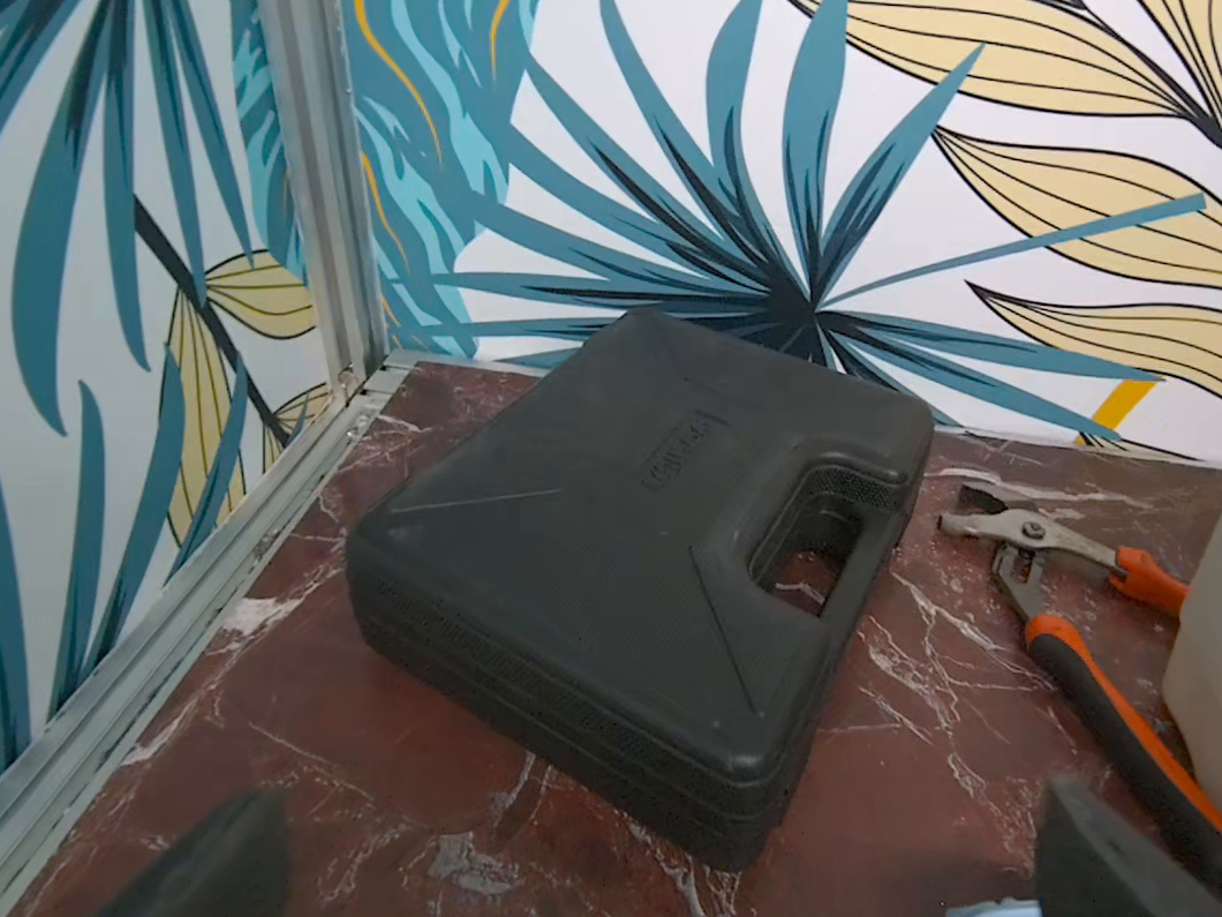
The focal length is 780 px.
width of the black case?
[1] 25.5 centimeters [2] 36.0 centimeters [3] 50.7 centimeters [4] 18.1 centimeters
4
